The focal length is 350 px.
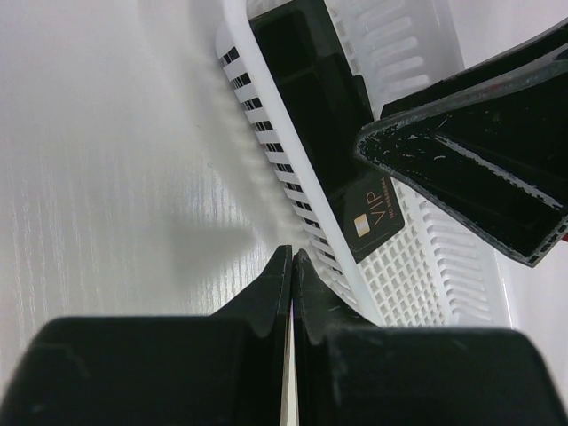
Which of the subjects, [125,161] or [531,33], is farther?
[531,33]

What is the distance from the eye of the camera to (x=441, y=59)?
16.3 centimetres

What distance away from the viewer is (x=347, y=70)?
6.50 inches

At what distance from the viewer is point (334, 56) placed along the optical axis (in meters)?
0.160

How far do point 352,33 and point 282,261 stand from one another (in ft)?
0.404

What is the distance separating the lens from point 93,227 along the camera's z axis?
0.411ft

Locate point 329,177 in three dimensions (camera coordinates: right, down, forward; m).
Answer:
(0.020, -0.017, 0.168)

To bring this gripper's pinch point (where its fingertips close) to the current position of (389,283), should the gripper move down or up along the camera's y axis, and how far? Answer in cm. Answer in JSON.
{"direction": "down", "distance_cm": 2.3}

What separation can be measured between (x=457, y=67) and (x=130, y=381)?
18.1 centimetres

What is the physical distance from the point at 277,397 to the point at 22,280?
0.340ft

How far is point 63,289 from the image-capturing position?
0.403ft

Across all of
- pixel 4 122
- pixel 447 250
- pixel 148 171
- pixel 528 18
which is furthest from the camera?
pixel 528 18

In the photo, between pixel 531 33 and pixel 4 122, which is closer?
pixel 4 122

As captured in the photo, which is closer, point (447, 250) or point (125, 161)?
point (125, 161)

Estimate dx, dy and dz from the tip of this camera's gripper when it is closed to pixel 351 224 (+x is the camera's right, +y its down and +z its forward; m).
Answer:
(0.031, -0.014, 0.031)

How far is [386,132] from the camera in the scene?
0.138 metres

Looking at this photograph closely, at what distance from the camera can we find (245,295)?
9.2 centimetres

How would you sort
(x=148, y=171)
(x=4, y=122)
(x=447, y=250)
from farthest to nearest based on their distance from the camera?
(x=447, y=250) → (x=148, y=171) → (x=4, y=122)

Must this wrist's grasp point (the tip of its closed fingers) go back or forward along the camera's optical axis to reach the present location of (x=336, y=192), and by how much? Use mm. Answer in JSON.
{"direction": "forward", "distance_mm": 23}

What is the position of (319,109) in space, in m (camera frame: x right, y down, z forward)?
(0.014, -0.048, 0.160)

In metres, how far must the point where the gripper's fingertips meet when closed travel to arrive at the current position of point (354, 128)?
0.072

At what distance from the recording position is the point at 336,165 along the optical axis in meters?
0.169

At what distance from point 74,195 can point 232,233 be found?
0.063 m

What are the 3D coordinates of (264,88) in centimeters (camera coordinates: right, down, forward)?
(-0.8, -4.3, 11.9)

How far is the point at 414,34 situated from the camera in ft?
0.544

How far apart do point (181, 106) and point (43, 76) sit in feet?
0.148

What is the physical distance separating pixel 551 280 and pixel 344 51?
1.080ft
